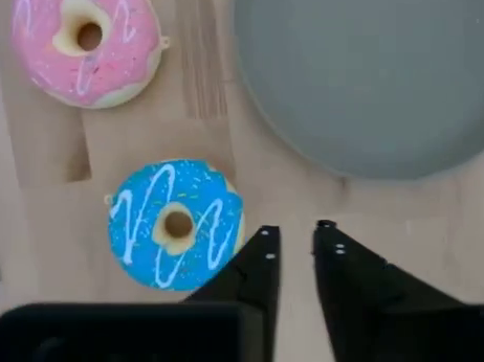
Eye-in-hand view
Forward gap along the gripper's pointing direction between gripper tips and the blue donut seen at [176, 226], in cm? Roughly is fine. 8
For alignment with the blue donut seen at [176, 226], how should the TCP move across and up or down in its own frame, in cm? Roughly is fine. 6 to the left / 4 down
